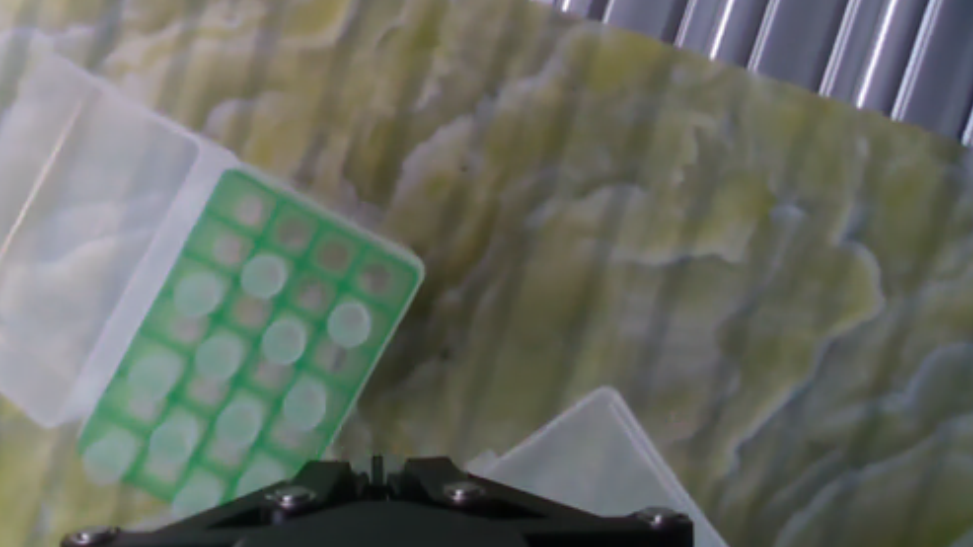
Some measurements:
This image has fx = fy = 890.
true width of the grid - 3 inches
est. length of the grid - 5 inches
